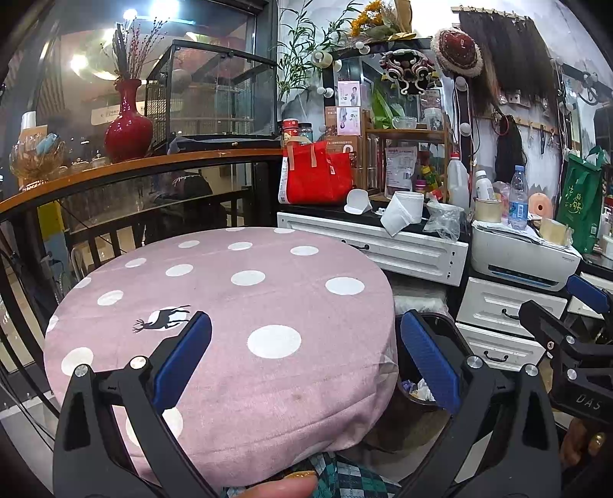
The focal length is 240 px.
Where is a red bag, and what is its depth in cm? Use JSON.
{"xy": [313, 175], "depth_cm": 93.1}
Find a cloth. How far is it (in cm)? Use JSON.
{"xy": [297, 372], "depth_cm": 24.5}
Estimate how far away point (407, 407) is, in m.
0.36
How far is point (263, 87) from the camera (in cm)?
106.7
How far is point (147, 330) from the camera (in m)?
0.29
